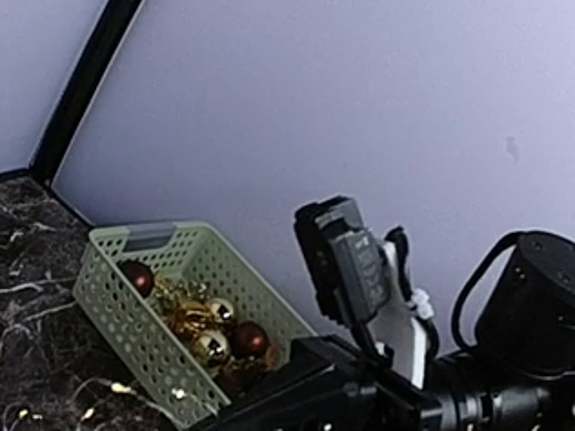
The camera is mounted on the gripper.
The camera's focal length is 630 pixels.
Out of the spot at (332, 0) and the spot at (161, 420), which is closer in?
the spot at (161, 420)
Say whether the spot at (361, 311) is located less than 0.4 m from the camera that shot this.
yep
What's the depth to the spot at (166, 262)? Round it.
approximately 0.78 m
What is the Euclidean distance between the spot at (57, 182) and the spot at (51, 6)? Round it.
approximately 0.30 m
